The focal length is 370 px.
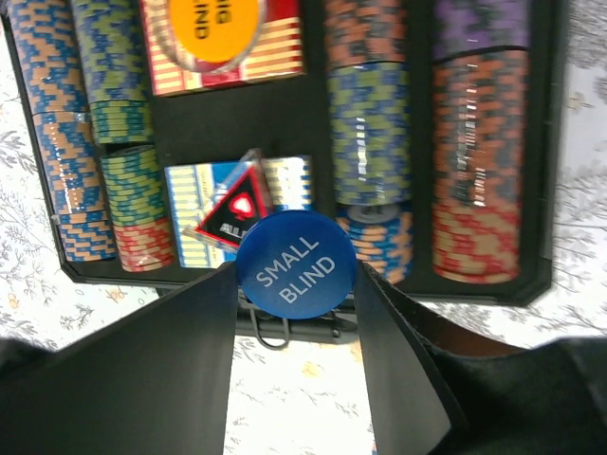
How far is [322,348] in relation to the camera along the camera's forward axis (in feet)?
0.962

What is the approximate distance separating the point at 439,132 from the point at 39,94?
24.3cm

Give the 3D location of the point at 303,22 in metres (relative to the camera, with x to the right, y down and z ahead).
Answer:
(0.001, -0.105, 0.187)

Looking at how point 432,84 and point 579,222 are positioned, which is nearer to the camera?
point 432,84

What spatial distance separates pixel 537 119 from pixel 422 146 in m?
0.051

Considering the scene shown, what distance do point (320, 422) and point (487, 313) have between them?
0.165 meters

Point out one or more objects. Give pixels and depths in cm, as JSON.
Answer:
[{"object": "blue deck", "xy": [285, 185], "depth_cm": 20.2}, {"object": "orange button", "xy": [213, 24], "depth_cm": 18.2}]

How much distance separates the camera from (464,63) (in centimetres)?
16.0

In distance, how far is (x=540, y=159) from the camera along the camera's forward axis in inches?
6.76

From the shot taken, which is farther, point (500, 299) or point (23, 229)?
point (23, 229)

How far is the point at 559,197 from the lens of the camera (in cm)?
21.9

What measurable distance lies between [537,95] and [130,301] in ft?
1.136

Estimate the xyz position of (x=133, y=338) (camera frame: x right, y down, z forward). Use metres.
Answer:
(-0.033, 0.022, 0.072)

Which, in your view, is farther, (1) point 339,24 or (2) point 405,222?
(2) point 405,222

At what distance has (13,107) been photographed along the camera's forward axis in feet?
1.093

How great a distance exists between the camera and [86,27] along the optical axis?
0.693ft

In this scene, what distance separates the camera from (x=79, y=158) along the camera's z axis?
0.246 metres

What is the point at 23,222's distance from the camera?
0.365m
